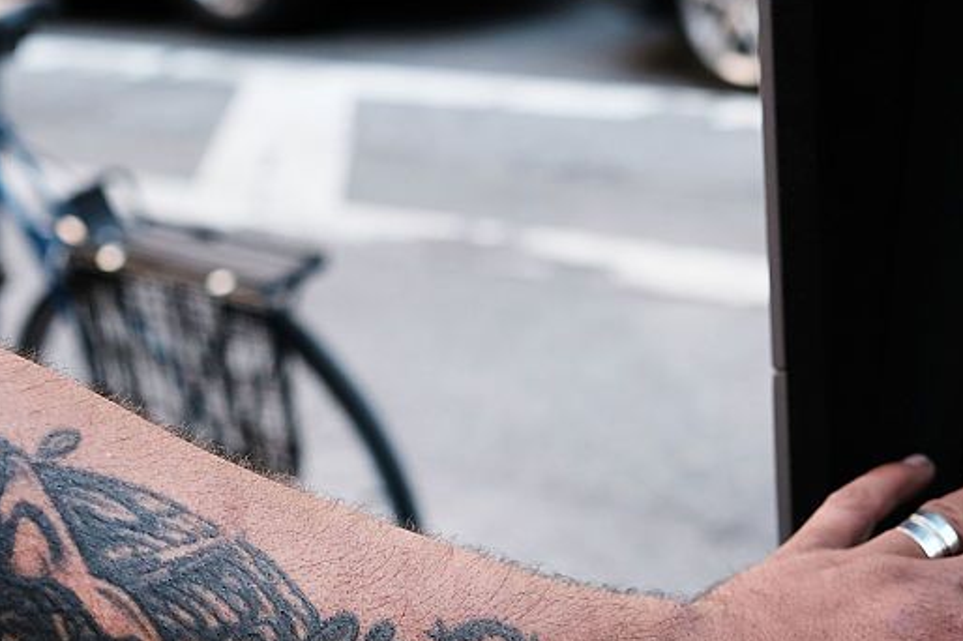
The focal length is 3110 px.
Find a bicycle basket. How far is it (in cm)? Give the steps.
Location: (195, 332)
Edges: (100, 235), (296, 473)
Apparent size = sqrt((296 - 100)**2 + (473 - 235)**2) = 308 px
Actual size ~ 38.9 cm
Depth = focal length * actual size / apparent size = 3110 * 38.9 / 308 = 392.8 cm
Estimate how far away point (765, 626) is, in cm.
159.6
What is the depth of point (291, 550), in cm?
160.7
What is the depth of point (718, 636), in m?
1.592
